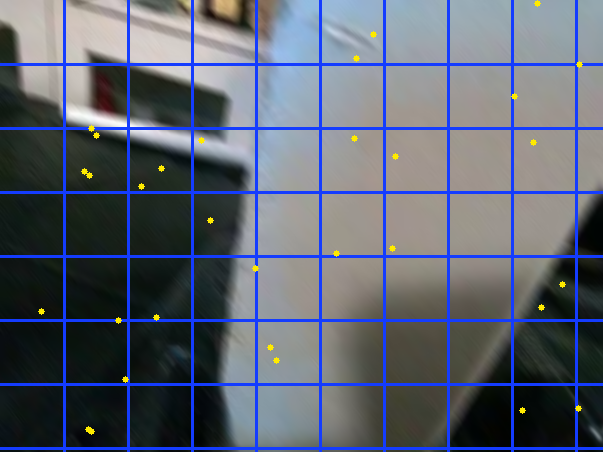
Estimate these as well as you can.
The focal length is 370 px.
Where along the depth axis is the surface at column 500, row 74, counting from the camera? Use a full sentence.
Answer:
The z-distance from the camera to the surface at column 500, row 74 is 48 mm.
